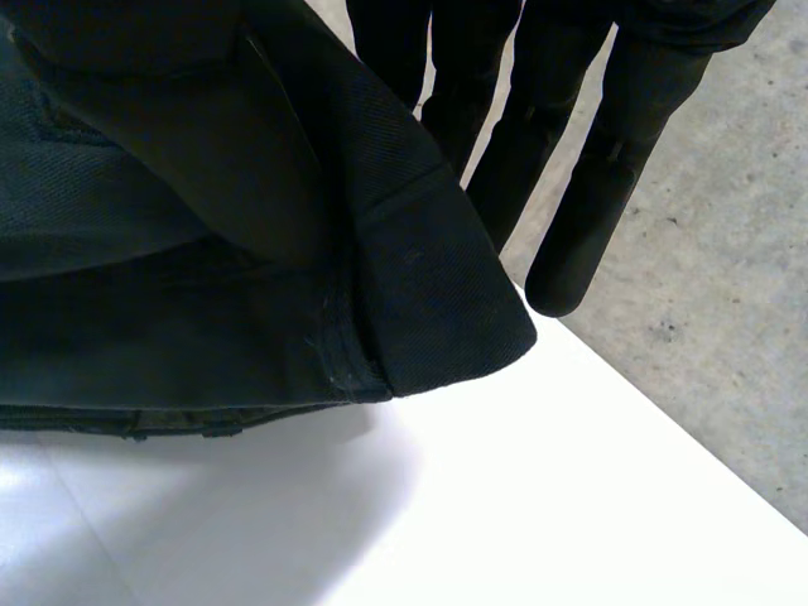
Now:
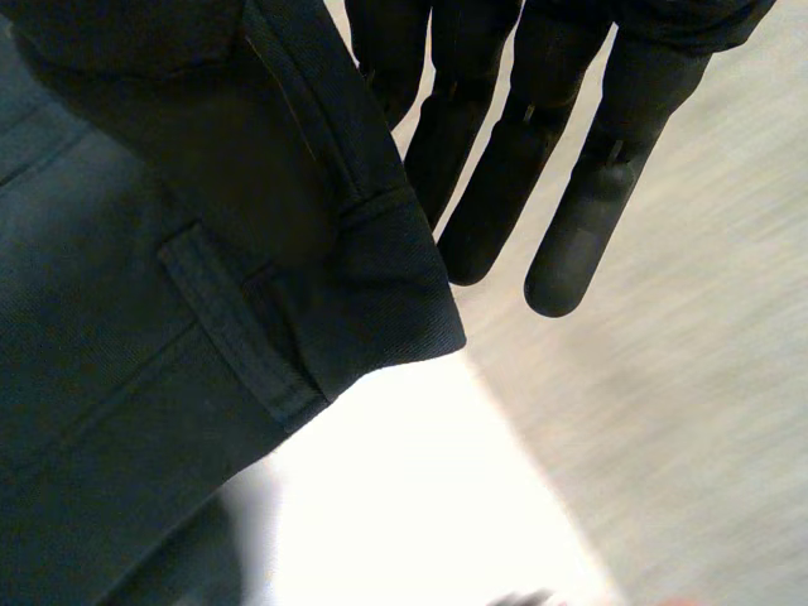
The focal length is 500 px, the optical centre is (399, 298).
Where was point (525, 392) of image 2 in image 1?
[796, 405]
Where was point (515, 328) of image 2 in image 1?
[763, 336]
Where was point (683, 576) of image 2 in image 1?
out of view
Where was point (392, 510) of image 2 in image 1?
[748, 585]
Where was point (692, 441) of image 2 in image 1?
out of view
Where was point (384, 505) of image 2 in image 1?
[739, 580]
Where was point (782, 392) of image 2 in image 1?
out of view
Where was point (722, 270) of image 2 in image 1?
out of view
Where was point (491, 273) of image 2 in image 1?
[715, 281]
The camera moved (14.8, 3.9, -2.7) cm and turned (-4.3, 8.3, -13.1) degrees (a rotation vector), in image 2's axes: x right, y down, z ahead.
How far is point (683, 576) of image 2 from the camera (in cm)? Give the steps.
In image 1: out of view, so can't triangulate
Estimated depth ≈ 53.4 cm
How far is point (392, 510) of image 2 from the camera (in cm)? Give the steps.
In image 1: (748, 585)
Lens distortion: small
With the camera's turn undone = (748, 585) rotated by (4.3, -8.3, 13.1) degrees = (579, 574)
Shift in x = 579 - 392 = 187 px
Pixels from centre = 579 - 399 = 180 px
Depth = (focal length * move right - pixels from centre * move ahead) / shift = (500 * 14.8 - 180 * (-2.7)) / 187 = (7400 - (-486)) / 187 = 7886 / 187 = 42.2 cm
